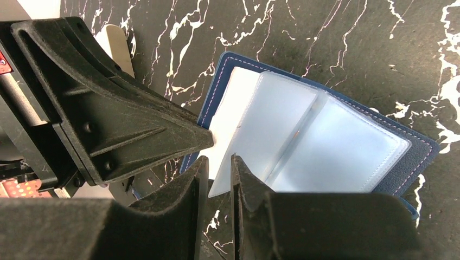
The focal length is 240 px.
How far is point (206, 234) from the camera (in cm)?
27.7
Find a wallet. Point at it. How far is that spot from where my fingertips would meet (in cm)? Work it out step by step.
Where the fingertips would meet: at (217, 160), depth ≈ 14.9 cm
Wallet: at (317, 144), depth ≈ 15.9 cm
Ahead = object depth - fingertip depth = 15.9 - 14.9 = 1.0 cm
Right of the fingertips ≈ 6.7 cm
Down from the fingertips ≈ -0.9 cm
Straight-line distance = √(ahead² + right² + down²) = √(1.0² + 6.7² + (-0.9)²) = 6.8 cm
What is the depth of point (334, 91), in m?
0.17
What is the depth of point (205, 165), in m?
0.14
